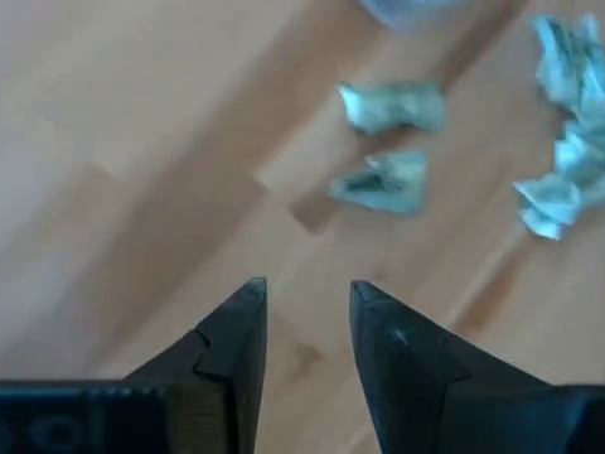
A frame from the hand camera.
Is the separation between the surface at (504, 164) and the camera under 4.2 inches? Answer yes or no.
no

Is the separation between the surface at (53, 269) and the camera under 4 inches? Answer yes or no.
no

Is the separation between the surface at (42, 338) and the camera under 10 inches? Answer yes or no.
yes

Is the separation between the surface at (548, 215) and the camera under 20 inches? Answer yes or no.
yes

